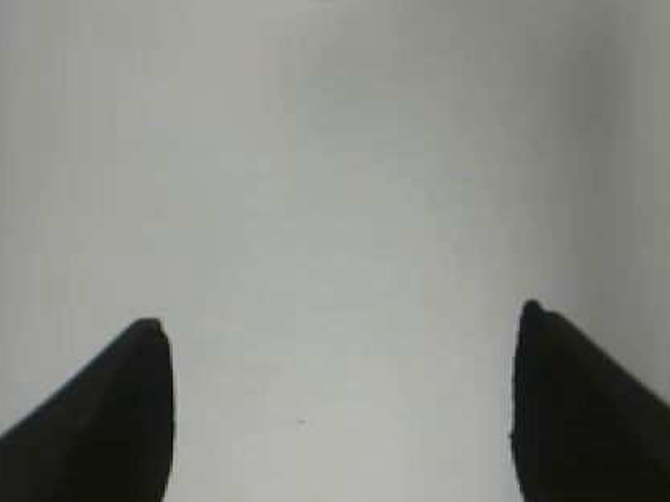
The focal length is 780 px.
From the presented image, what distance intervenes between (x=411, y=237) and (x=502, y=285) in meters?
0.048

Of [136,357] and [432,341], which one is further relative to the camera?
[432,341]

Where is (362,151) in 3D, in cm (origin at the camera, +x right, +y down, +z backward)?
(1.3, -4.7, -36.2)

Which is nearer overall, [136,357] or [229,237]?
[136,357]

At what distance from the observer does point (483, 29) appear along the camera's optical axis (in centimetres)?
35.3

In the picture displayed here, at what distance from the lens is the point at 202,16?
36.1cm

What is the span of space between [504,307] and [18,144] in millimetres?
240

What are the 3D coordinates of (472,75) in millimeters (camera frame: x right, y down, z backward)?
(63, -80, -355)

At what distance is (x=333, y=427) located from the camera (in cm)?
37.6

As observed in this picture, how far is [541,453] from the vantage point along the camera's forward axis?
0.112m

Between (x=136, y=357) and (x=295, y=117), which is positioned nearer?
(x=136, y=357)

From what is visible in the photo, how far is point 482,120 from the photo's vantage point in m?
0.357

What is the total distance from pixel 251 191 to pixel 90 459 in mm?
282

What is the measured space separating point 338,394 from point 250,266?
0.240ft

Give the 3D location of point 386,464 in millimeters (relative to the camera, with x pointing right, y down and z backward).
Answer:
(24, 100, -376)

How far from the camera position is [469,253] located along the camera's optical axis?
0.363 metres

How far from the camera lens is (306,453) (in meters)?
0.379

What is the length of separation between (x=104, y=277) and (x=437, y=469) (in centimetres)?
18.1

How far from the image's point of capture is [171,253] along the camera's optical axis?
0.373 metres

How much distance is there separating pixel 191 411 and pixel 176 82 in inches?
6.13

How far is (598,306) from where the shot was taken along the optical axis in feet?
1.186
